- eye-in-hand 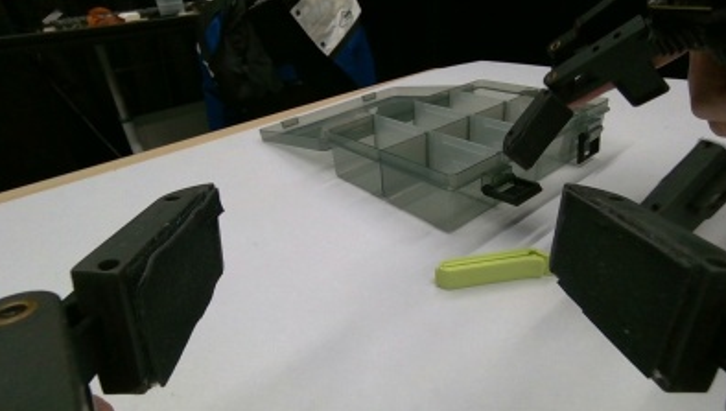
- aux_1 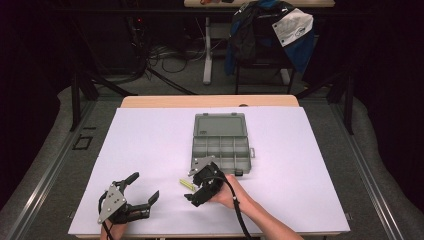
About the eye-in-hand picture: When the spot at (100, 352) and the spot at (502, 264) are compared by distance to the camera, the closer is the spot at (100, 352).
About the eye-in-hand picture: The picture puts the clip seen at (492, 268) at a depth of 20.6 cm.
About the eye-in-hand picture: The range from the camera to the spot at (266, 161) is 38.1 cm.
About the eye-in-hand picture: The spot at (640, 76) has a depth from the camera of 19.5 cm.
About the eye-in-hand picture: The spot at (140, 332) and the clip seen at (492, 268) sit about 17.4 cm from each other.
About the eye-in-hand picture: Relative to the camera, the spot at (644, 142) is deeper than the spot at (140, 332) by 28.6 cm.
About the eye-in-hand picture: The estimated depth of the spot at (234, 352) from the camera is 18.3 cm.
